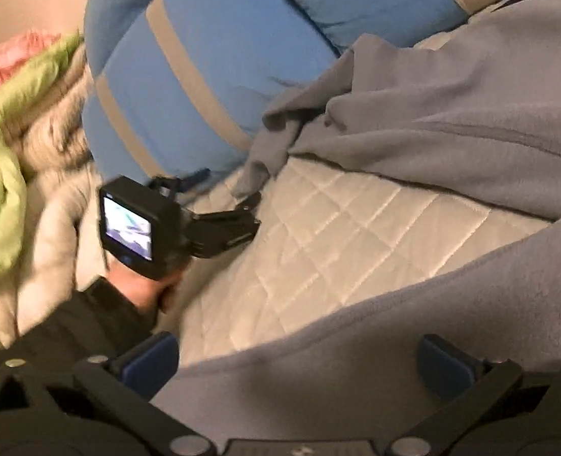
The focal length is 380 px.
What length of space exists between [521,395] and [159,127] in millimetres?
654

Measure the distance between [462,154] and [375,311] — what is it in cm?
10.0

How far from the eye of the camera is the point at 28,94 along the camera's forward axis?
752 millimetres

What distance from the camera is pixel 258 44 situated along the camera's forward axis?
0.46 m

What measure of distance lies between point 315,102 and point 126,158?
1.554 ft

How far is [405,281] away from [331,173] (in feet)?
0.56

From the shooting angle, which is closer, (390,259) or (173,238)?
(390,259)

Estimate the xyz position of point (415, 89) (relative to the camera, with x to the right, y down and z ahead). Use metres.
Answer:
(0.107, -0.113, 0.274)

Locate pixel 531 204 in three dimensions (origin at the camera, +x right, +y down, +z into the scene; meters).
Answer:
(0.118, -0.013, 0.149)

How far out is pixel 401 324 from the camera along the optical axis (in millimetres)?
153

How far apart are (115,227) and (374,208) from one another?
0.24 m

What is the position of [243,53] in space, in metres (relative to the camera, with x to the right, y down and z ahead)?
(-0.053, -0.242, 0.479)

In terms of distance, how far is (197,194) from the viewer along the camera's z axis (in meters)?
0.72

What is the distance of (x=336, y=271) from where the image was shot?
26.0cm

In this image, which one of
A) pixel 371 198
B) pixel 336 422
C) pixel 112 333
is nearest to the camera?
pixel 336 422

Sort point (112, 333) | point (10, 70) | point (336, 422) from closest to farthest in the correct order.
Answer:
1. point (336, 422)
2. point (112, 333)
3. point (10, 70)

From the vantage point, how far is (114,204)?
1.090 feet

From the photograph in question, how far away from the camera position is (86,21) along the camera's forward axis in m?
0.75

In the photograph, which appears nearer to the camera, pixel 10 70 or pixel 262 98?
pixel 262 98

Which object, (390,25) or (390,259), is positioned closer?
(390,259)

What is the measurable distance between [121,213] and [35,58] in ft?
2.83

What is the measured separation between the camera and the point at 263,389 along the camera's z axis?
8.42 inches

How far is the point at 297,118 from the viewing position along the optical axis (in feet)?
1.41
